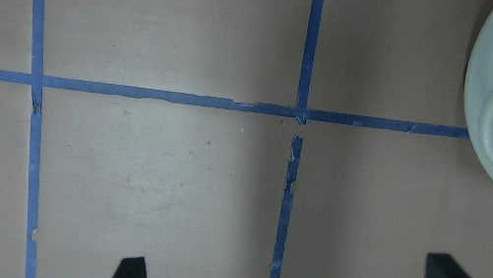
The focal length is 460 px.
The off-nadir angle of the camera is 18°.
